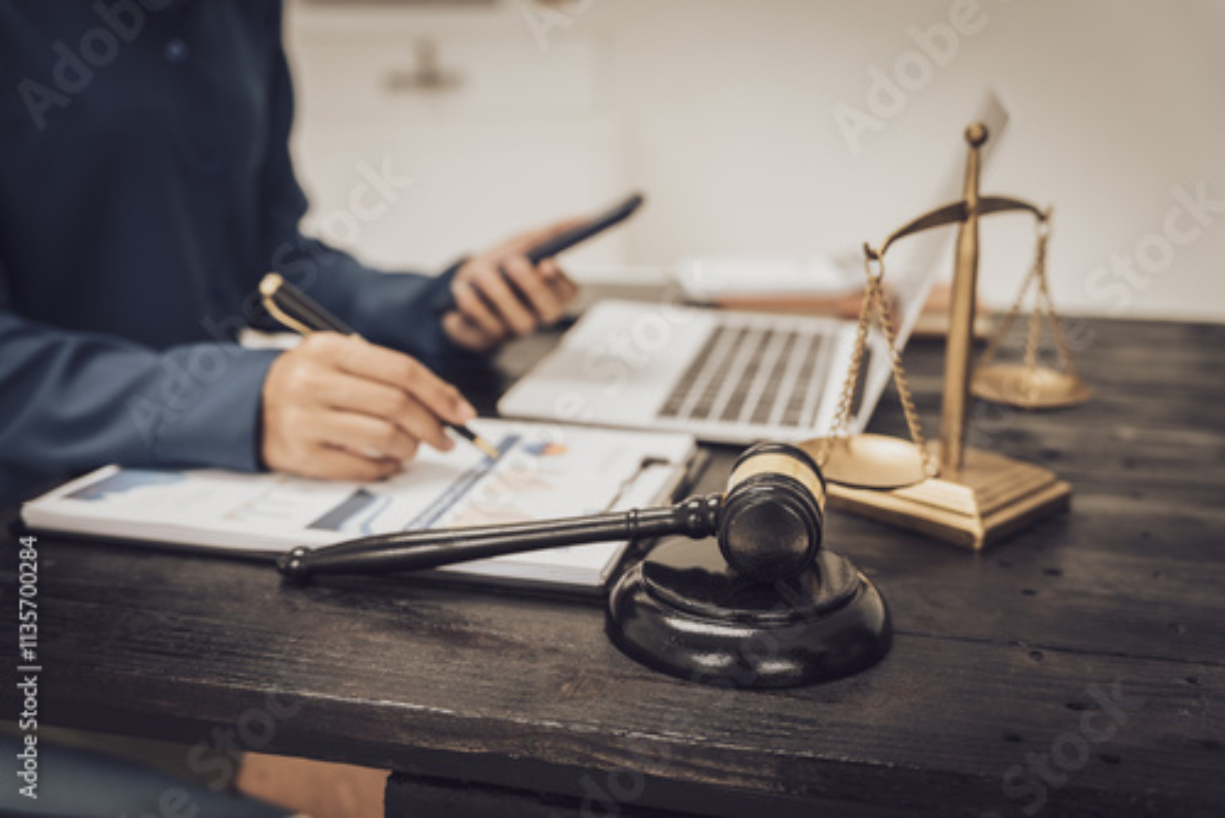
Operator: How big is the smartphone at column 567, row 241 along its longest side?
a. 8.7 cm
b. 3.8 cm
c. 13.1 cm
d. 5.8 cm
Robot: c
Operator: Figure out the length of the clipboard at column 390, row 503.
a. 28.9 cm
b. 58.6 cm
Robot: a
Operator: How big is the scale stand at column 959, row 476 along its longest side?
a. 11.4 cm
b. 17.9 cm
Robot: b
Operator: I'm curious how long the round sound block at column 746, row 620 is.
a. 5.0 cm
b. 7.2 cm
c. 10.5 cm
d. 3.5 cm
Robot: c
Operator: Quick question, how long is the black pen at column 327, row 322?
a. 13.7 cm
b. 63.2 cm
c. 135.7 cm
d. 29.4 cm
Robot: a
